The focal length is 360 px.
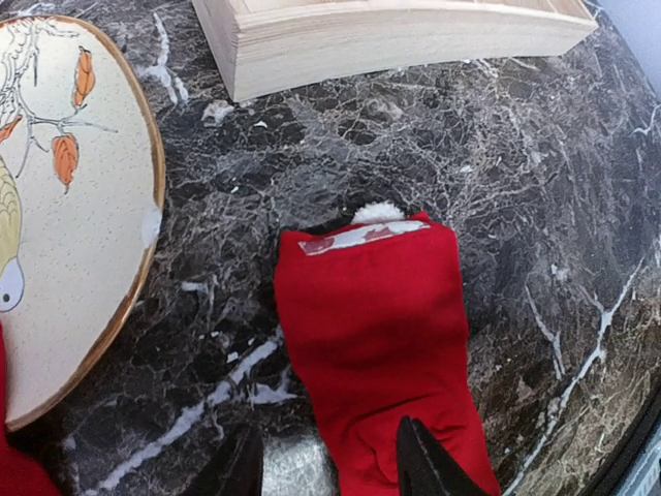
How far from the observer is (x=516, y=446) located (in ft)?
0.544

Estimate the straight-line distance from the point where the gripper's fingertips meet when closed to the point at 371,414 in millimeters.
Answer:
52

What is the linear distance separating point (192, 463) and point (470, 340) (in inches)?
5.73

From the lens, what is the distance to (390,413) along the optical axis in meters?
0.137

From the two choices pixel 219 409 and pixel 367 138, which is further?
pixel 367 138

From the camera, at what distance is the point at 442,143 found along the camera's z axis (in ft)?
0.611

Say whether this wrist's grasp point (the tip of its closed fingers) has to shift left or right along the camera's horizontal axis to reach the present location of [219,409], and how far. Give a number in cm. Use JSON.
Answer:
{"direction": "left", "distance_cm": 4.5}

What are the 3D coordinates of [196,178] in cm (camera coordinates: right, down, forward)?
(-5.5, -3.1, 14.8)

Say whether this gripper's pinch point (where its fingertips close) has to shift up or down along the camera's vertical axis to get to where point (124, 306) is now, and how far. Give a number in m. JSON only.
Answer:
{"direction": "up", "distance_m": 0.032}

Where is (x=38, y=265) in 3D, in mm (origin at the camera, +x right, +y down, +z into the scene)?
(-117, 6, 114)

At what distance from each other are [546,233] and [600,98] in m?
0.207

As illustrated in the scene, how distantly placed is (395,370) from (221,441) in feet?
0.261

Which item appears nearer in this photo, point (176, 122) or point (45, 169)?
point (45, 169)

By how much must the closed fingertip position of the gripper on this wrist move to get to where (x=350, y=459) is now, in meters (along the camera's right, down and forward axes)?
(0.010, 0.036, 0.040)

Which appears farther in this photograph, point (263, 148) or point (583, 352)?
point (583, 352)

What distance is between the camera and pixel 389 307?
0.139m

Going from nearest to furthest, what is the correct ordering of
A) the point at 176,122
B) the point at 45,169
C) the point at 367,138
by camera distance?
1. the point at 45,169
2. the point at 176,122
3. the point at 367,138

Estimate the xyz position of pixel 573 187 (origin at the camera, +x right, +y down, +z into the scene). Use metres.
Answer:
(0.186, -0.046, 0.214)

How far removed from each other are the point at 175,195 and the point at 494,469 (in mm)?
221

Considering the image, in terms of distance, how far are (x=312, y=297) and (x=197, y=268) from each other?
5.0cm

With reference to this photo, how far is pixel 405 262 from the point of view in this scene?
0.142 meters

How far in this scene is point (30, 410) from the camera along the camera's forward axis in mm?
88

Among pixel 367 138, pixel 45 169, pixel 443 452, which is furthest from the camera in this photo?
pixel 367 138

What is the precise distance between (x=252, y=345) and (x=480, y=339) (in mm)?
116

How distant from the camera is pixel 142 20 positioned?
0.154 metres

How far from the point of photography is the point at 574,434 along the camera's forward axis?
0.179m

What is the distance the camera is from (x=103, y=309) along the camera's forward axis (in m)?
0.108
